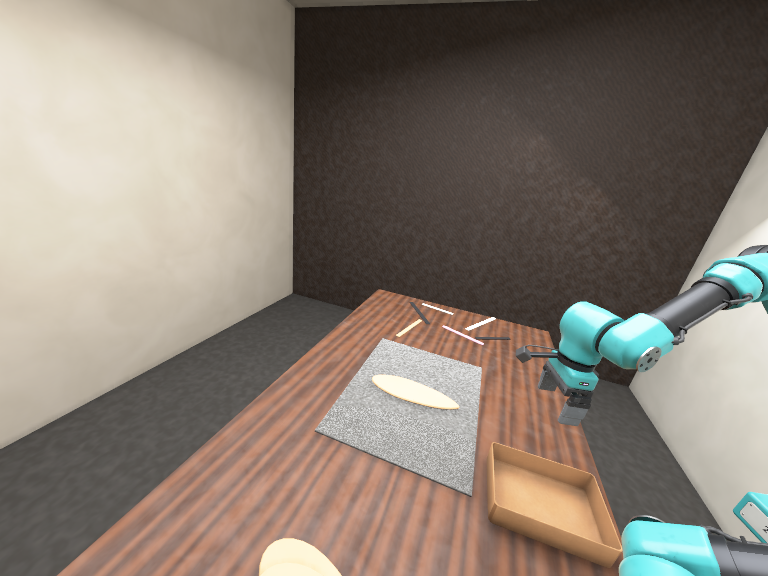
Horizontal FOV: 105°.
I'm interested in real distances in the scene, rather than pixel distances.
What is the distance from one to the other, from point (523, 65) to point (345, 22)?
1426 mm

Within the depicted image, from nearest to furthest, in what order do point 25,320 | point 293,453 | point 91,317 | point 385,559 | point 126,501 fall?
point 385,559
point 293,453
point 126,501
point 25,320
point 91,317

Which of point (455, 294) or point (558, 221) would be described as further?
point (455, 294)

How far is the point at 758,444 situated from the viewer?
1394 millimetres

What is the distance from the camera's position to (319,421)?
0.84m

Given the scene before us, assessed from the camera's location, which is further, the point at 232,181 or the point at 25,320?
the point at 232,181

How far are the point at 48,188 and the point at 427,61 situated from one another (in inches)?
95.39

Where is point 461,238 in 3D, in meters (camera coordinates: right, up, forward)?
(0.673, 0.430, 2.575)

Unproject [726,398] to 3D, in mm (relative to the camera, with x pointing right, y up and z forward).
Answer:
(1858, -599, 1607)

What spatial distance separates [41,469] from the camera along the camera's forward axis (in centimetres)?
134.0

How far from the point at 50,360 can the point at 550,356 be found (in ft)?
7.30

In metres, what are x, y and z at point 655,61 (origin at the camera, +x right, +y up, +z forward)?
(1.690, 1.410, 1.845)

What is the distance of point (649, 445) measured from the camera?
1.92 m

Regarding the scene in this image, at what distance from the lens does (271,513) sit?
23.94 inches

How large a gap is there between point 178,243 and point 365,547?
2.10m

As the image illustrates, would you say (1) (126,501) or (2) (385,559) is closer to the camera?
(2) (385,559)

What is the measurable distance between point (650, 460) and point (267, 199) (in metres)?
3.37

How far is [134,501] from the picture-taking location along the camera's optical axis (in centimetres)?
126.7

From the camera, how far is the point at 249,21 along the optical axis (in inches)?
82.38

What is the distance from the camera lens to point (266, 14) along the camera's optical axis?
2.21m

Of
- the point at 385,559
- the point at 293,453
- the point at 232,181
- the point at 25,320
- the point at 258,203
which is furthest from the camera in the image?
the point at 258,203

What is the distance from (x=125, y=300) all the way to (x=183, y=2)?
174.0 centimetres

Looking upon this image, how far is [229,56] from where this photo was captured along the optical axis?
2013mm
